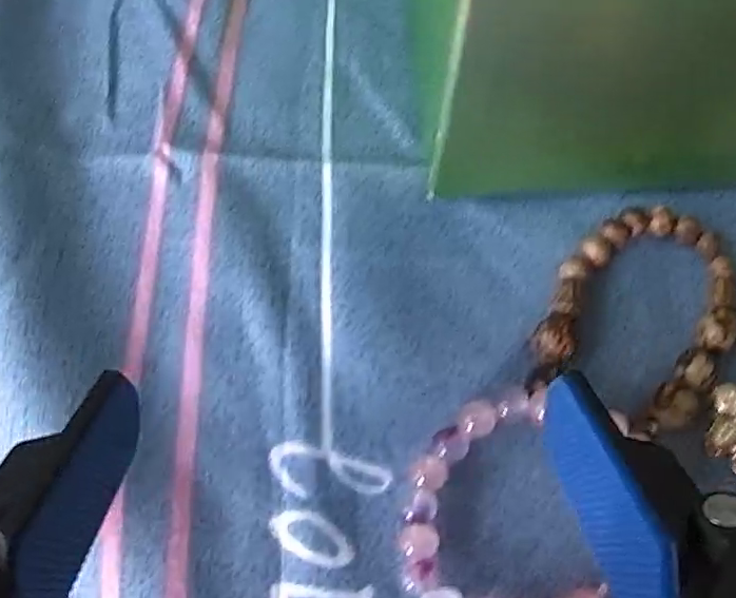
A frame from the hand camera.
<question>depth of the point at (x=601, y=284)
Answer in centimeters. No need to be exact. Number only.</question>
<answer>16</answer>
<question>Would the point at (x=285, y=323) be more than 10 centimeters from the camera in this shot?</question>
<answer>Yes</answer>
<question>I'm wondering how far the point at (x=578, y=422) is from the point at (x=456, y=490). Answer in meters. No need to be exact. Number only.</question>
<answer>0.04</answer>
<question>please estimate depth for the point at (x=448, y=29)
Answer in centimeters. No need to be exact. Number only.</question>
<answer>12</answer>
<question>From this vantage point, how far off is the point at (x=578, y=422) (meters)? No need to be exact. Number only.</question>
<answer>0.11</answer>
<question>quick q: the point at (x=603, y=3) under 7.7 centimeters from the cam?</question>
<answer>No</answer>
